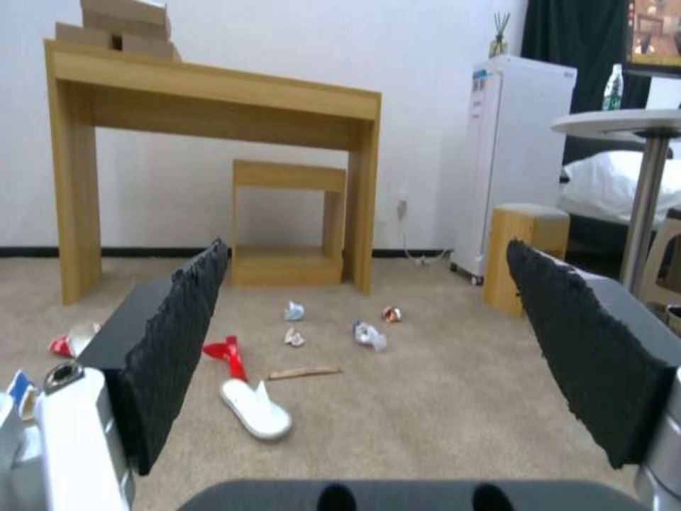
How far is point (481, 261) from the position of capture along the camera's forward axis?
6.672 ft

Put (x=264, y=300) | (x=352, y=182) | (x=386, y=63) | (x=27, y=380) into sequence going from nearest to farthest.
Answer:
(x=27, y=380) → (x=264, y=300) → (x=352, y=182) → (x=386, y=63)

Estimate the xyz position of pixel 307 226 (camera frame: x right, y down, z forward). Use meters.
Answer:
(-0.232, -0.141, 2.257)

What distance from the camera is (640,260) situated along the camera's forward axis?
1399 mm

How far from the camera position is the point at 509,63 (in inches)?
73.02

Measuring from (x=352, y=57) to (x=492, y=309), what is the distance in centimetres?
142.4

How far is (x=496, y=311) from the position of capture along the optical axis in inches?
67.93

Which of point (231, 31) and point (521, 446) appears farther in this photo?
point (231, 31)

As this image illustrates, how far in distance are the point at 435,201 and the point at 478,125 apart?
0.57 metres

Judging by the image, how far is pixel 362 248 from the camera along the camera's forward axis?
1.79 metres

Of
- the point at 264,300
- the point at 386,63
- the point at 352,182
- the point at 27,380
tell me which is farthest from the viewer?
the point at 386,63

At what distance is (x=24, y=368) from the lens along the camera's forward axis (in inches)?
39.11

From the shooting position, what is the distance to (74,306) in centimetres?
136.2

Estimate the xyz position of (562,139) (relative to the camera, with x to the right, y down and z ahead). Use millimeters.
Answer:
(1310, -516, 2017)

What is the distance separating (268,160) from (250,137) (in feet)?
1.09

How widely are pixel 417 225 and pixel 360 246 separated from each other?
843 millimetres

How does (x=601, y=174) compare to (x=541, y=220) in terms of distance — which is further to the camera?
(x=601, y=174)

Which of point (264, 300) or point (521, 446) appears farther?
point (264, 300)

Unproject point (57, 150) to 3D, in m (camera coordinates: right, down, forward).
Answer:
(-1.071, -0.296, 1.269)

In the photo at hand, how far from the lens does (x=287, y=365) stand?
1.13 m

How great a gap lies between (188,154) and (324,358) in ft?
4.52

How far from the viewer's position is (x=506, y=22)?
7.614 ft

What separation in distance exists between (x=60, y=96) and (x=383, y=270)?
1689 millimetres
